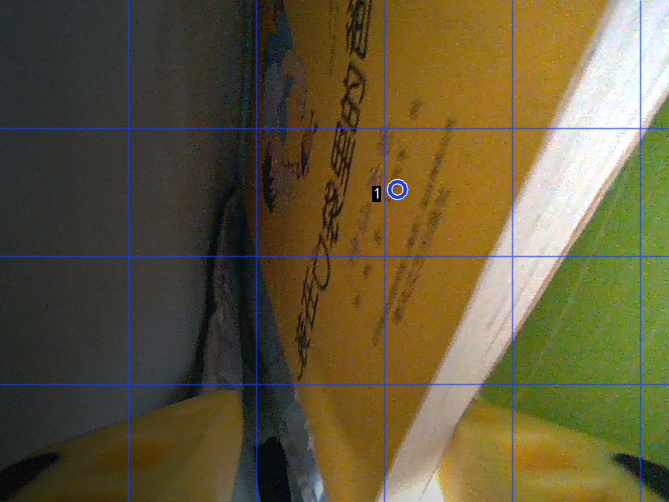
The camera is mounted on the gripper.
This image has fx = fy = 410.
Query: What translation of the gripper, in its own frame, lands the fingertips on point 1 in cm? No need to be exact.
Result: It's 1 cm right, 5 cm up and 0 cm back.
